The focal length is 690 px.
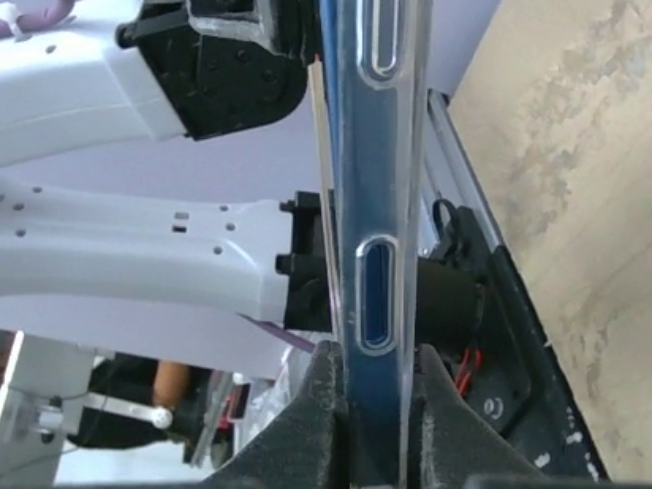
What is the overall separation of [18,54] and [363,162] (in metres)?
0.28

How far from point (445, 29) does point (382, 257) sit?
61.1cm

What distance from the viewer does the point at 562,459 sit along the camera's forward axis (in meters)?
0.36

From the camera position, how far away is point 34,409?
4.049 ft

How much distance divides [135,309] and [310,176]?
32.2cm

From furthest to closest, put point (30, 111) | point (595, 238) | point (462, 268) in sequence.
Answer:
1. point (462, 268)
2. point (595, 238)
3. point (30, 111)

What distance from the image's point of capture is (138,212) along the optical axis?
1.386 feet

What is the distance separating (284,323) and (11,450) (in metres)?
0.99

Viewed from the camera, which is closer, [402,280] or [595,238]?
[402,280]

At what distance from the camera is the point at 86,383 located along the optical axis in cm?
127.3

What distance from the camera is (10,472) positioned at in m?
1.21

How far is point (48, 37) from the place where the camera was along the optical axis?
0.32 m

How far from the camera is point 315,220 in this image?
435 millimetres

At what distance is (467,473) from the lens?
7.7 centimetres

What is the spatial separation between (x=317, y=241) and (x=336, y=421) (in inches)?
12.90

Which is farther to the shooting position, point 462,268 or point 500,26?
point 500,26

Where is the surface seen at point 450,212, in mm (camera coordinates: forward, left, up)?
(562, -103, 26)

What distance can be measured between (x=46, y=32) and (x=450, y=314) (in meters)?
0.28

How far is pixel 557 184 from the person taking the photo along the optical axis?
0.44 metres

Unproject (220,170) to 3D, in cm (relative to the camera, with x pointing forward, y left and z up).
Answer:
(73.8, 10.8, 7.7)

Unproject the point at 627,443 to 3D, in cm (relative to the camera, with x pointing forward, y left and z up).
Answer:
(32.1, -14.9, -9.8)

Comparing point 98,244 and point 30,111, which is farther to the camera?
point 98,244

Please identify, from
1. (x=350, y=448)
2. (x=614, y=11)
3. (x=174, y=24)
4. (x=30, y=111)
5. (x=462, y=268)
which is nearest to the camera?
(x=350, y=448)
